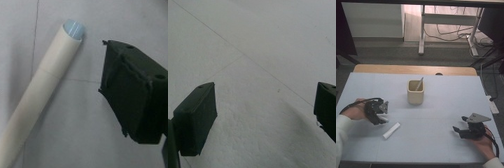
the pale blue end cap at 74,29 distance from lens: 113mm
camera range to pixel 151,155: 132mm
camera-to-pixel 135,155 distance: 131mm
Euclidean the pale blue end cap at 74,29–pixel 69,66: 20mm
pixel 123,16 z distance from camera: 123mm
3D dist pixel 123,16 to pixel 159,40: 22mm
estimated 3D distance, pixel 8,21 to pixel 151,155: 104mm
